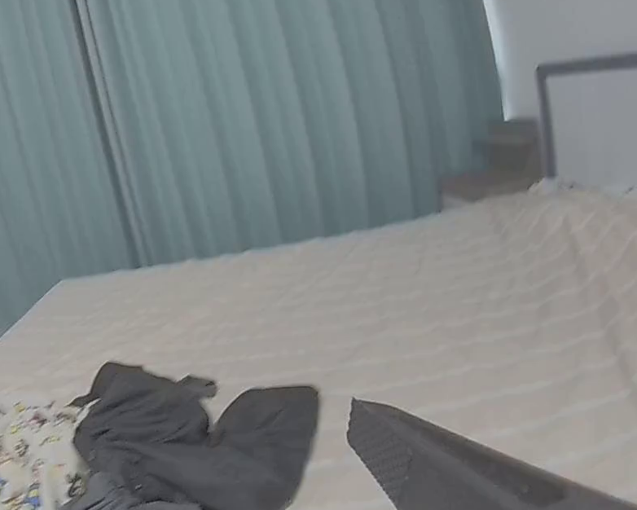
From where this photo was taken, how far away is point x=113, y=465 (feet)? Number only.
1.5
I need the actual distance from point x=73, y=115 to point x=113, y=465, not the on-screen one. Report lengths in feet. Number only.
5.2
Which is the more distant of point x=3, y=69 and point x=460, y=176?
point x=460, y=176
